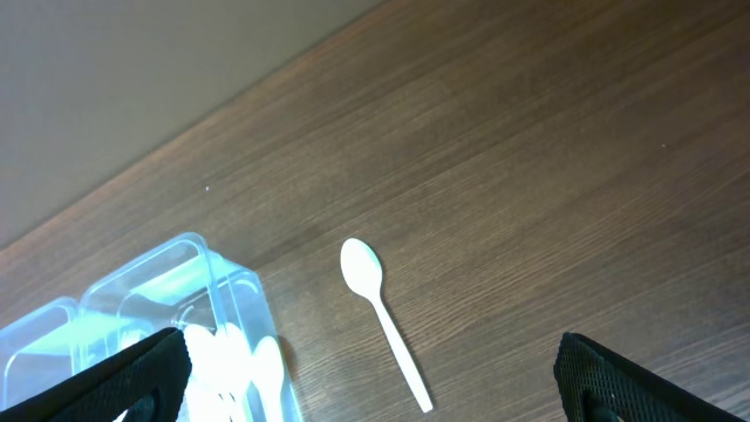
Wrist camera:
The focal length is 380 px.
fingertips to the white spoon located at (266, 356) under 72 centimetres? Yes
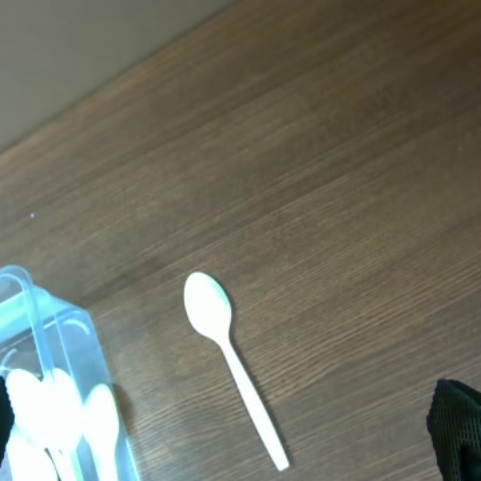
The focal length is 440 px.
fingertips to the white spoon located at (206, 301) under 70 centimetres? Yes
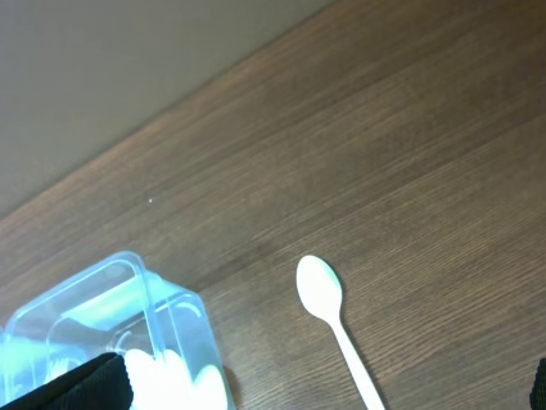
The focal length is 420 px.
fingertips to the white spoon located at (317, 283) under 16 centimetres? No
